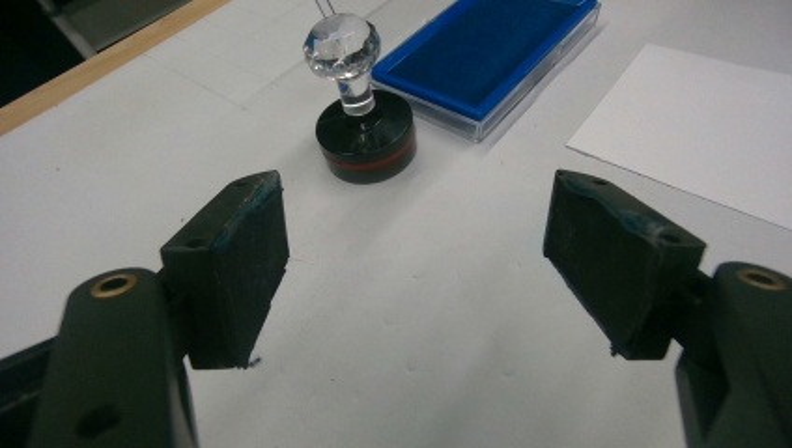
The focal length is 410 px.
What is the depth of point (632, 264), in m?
0.080
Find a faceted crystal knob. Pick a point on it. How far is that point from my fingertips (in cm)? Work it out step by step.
Where the fingertips would meet: at (414, 206), depth ≈ 10.8 cm
Faceted crystal knob: at (342, 42), depth ≈ 17.4 cm
Ahead = object depth − fingertip depth = 17.4 − 10.8 = 6.6 cm
Right of the fingertips ≈ -2.8 cm
Down from the fingertips ≈ -7.4 cm
Distance = √(ahead² + right² + down²) = √(6.6² + (-2.8)² + (-7.4)²) = 10.3 cm
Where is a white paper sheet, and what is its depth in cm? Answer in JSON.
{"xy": [688, 124], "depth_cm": 20.8}
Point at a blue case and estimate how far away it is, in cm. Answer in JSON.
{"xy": [460, 70], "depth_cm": 24.1}
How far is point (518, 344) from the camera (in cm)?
15.7
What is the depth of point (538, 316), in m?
0.162
